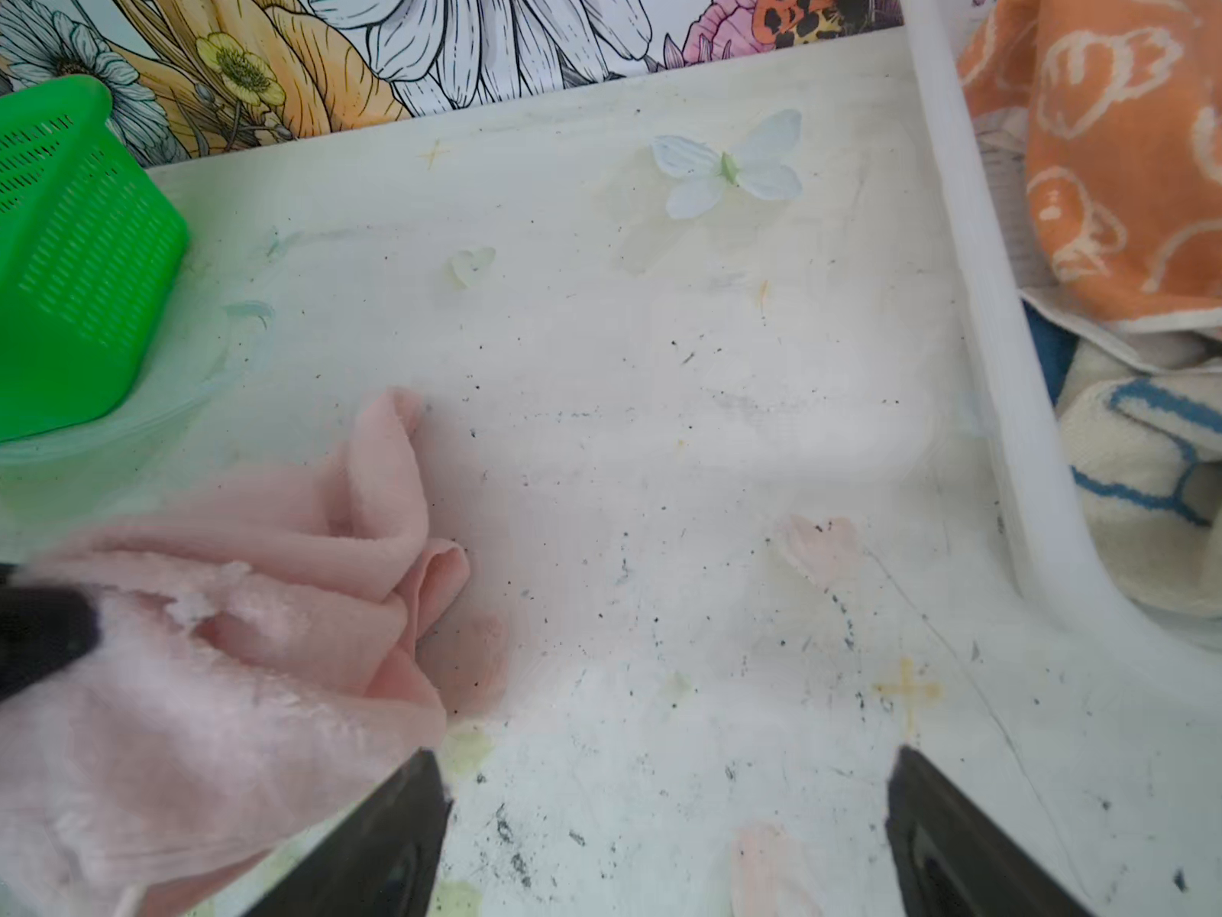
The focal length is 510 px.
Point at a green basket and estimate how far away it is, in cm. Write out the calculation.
Location: (65, 234)
Endpoints: (66, 77), (66, 425)
Size in the image = 425 - 77 = 348 px
True size ~ 24.5 cm
Distance = focal length * true size / size in the image = 510 * 24.5 / 348 = 35.9 cm
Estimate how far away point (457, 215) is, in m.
0.386
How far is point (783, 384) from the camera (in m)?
0.275
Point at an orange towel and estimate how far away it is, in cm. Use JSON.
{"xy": [1221, 135], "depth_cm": 16.5}
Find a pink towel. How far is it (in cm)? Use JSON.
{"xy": [248, 701], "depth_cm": 14.0}
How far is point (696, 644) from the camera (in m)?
0.234
